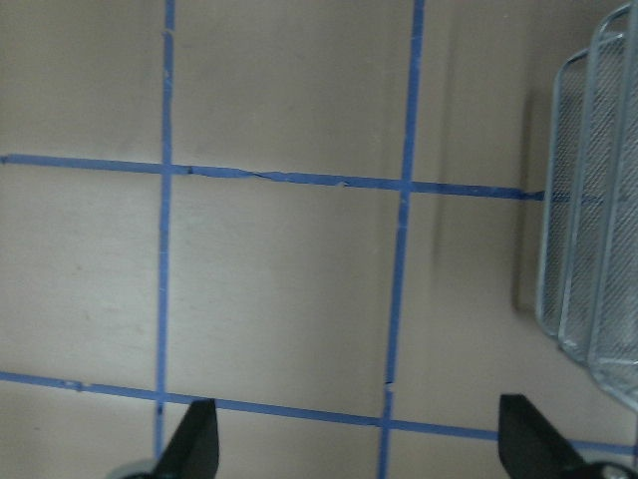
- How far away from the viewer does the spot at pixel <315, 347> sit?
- 47.2 cm.
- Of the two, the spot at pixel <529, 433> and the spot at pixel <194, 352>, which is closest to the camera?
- The spot at pixel <529, 433>.
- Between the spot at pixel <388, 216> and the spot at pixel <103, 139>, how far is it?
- 29.8 cm.
